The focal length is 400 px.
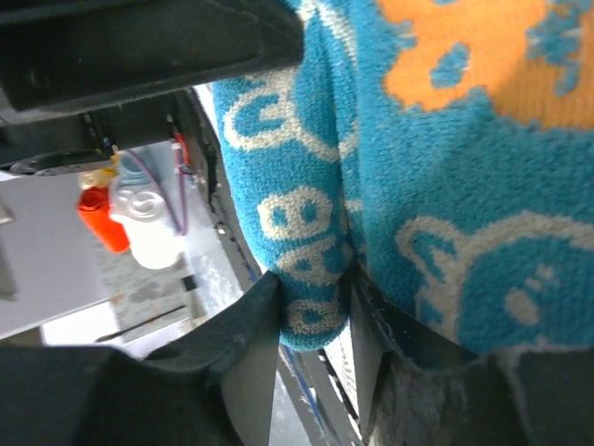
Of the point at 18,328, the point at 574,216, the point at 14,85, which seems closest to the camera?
the point at 574,216

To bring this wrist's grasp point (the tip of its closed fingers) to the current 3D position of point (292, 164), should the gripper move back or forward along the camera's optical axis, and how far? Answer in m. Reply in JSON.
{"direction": "back", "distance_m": 0.029}

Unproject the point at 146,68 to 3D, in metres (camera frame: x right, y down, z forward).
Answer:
(-0.042, -0.043, 0.114)

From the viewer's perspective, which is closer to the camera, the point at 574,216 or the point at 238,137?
the point at 574,216

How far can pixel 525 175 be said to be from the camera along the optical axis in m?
0.076

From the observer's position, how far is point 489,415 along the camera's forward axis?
0.034 m

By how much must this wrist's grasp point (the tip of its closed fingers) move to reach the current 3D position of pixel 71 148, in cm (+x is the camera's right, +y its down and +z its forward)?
(-18.8, -7.9, 18.3)

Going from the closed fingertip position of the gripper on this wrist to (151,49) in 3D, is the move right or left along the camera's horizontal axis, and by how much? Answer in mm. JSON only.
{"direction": "left", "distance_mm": 47}

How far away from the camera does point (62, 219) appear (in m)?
2.316

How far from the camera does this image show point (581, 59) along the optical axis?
65 millimetres

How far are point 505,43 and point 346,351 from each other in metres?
0.170

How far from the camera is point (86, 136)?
343 mm

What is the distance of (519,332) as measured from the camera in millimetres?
82

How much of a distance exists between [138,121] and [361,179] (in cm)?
31.0

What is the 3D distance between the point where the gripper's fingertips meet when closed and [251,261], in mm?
183

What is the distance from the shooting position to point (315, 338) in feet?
0.460

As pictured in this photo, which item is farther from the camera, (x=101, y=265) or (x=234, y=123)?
(x=101, y=265)

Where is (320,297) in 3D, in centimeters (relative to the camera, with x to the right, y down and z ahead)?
(0.8, 2.5, 13.4)

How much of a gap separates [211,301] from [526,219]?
619mm

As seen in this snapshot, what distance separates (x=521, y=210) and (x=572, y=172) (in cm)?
1.2

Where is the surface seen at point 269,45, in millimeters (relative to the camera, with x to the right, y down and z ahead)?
(-7, -49, 113)

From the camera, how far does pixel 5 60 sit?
106 mm

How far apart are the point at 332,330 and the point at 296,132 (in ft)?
0.228

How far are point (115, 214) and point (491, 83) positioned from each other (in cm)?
80.0

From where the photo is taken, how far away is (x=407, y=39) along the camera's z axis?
9.3 cm

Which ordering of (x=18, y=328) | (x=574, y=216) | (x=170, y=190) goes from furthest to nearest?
(x=18, y=328) > (x=170, y=190) > (x=574, y=216)

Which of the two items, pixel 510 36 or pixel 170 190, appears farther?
pixel 170 190
